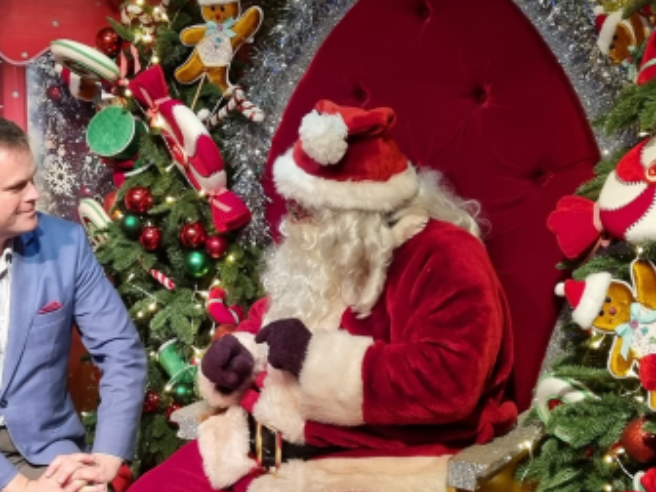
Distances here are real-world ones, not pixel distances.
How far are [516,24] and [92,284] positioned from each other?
1383 millimetres

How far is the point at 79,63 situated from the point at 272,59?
655 mm

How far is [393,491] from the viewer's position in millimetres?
2697

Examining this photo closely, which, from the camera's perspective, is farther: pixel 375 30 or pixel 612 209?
pixel 375 30

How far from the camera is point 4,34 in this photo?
13.5 ft

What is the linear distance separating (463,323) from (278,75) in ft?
4.69

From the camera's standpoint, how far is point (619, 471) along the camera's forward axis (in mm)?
2646

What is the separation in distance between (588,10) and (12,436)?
191 cm

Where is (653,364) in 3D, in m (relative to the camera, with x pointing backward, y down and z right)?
(-2.45, 0.24, 0.65)

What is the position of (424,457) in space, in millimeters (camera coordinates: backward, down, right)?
(-2787, 500, 226)

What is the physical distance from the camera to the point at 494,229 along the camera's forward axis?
333 centimetres

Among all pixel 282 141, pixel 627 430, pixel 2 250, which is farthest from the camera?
pixel 282 141

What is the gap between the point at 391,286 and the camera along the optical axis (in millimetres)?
2917

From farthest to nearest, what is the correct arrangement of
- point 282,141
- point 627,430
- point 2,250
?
point 282,141 → point 2,250 → point 627,430

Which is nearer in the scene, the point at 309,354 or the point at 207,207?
the point at 309,354

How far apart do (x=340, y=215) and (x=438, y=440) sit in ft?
1.94

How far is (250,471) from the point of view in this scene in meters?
2.84

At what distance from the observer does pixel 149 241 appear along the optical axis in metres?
3.81

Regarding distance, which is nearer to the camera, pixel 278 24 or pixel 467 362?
pixel 467 362

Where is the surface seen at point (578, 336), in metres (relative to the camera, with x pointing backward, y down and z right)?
(-3.07, 0.23, 0.63)

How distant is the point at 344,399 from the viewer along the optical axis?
109 inches

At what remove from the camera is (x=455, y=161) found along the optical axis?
11.2 feet

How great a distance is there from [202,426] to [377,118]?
884 mm
